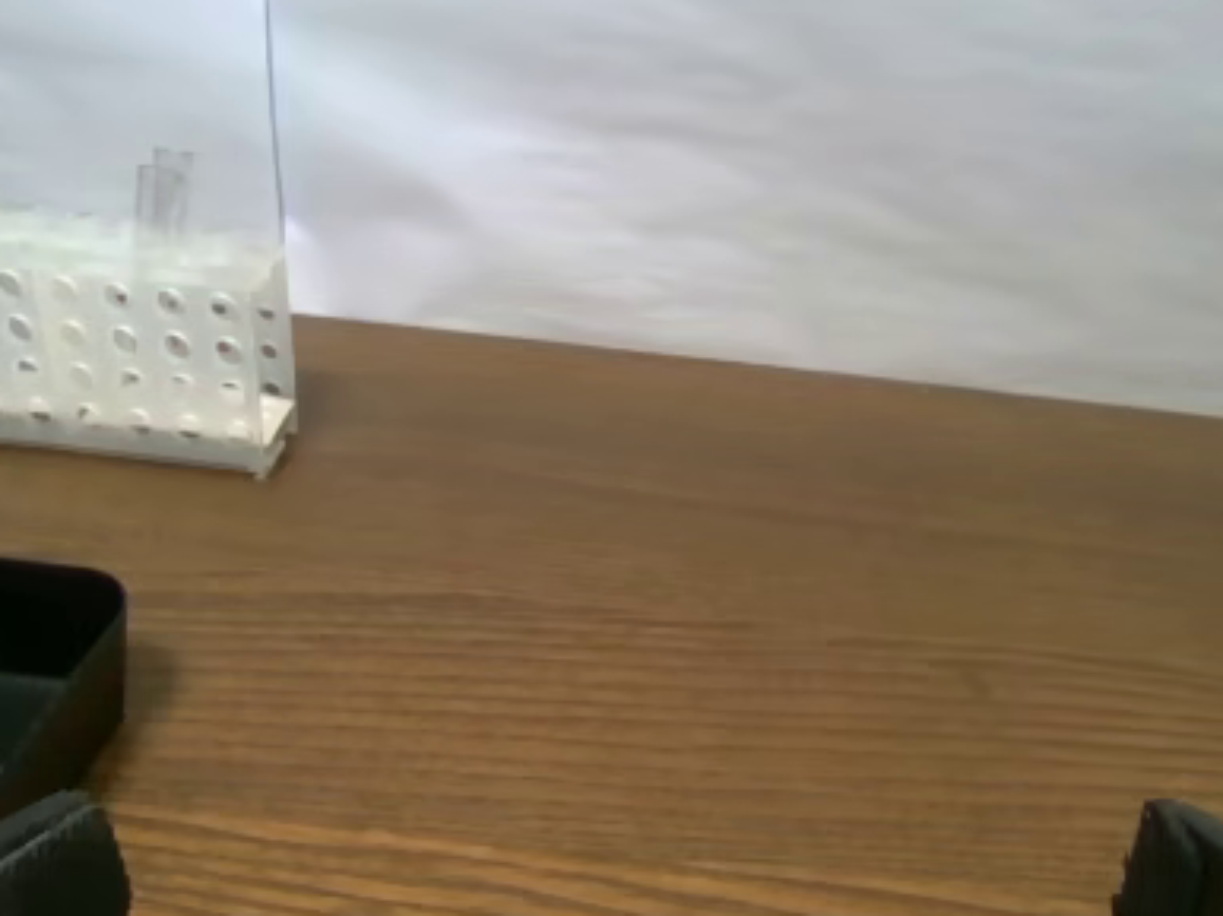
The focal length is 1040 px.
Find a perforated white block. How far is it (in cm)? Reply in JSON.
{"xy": [42, 331], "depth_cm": 44.6}
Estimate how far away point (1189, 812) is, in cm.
9.3
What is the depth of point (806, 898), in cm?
31.0
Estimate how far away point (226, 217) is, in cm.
59.5
